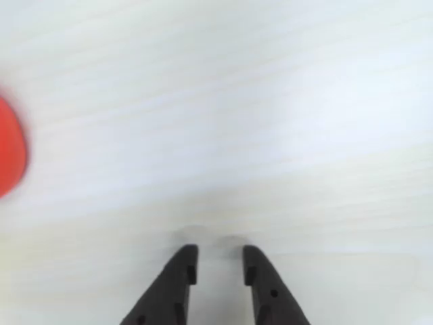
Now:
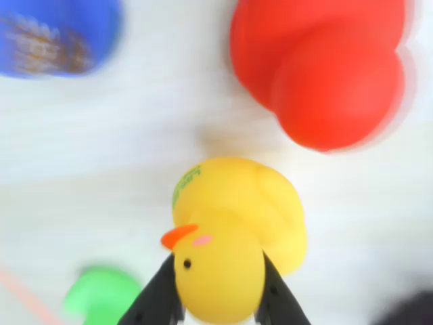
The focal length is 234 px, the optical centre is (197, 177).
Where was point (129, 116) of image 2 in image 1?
out of view
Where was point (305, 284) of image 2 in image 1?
out of view
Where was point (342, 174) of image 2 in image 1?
[122, 251]
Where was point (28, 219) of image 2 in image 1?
out of view
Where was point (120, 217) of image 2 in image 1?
out of view
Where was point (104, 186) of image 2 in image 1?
out of view
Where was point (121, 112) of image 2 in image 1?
out of view
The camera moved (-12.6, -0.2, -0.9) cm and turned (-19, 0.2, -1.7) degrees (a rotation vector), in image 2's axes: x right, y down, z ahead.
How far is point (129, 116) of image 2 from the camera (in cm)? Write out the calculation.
Match in image 1: out of view, so can't triangulate
Depth by eye ~ 14.9 cm
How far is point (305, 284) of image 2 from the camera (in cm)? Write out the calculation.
Match in image 1: out of view, so can't triangulate
Depth by eye ~ 16.9 cm
